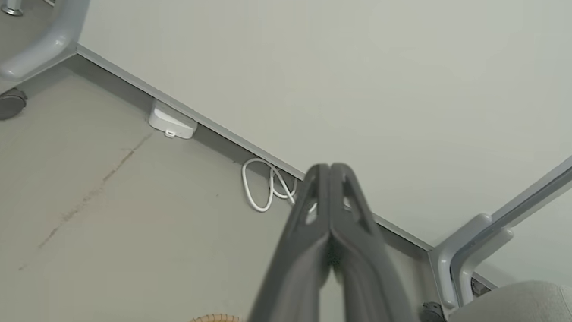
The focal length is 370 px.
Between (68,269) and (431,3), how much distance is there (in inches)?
26.89

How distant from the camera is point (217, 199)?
0.779 m

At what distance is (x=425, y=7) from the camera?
0.592m

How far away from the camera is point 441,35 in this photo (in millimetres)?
613

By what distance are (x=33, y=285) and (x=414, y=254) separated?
83.4cm

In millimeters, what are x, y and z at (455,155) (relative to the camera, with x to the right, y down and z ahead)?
(361, -12, 747)

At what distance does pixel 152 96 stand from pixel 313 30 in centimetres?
42.0

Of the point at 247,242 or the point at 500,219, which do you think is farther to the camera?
the point at 500,219

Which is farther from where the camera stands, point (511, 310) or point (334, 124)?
point (334, 124)

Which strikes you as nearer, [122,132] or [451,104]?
[451,104]

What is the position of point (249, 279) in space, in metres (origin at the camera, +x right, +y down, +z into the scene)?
(-0.061, 0.213, 0.688)

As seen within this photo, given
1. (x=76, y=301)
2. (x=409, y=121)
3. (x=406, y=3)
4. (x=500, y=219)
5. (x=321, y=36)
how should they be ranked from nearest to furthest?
(x=76, y=301) → (x=406, y=3) → (x=321, y=36) → (x=409, y=121) → (x=500, y=219)

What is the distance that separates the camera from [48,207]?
0.602 meters

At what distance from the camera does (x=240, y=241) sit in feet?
2.417

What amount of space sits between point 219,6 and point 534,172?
72.0 centimetres

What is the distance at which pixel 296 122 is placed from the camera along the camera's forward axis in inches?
30.36

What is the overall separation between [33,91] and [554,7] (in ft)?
3.049

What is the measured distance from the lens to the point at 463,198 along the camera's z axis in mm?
811

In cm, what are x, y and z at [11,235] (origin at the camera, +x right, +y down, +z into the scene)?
(-36.9, 10.1, 55.1)

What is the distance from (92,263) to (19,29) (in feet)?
1.814

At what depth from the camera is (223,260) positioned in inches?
27.11

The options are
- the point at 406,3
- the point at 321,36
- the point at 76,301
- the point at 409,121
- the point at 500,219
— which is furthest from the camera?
the point at 500,219

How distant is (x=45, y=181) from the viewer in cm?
62.7
